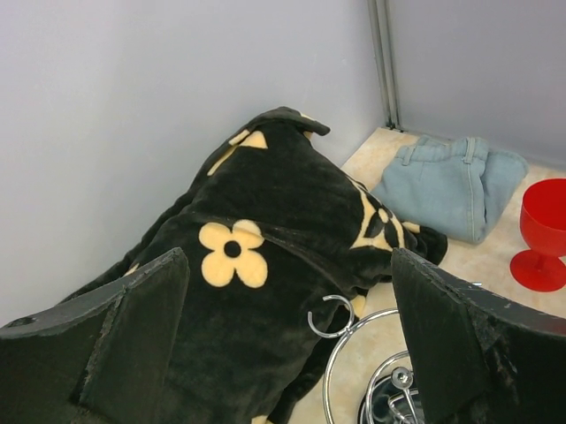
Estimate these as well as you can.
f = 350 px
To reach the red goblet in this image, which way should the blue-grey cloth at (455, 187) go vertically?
down

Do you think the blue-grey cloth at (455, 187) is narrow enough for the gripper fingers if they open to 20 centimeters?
no

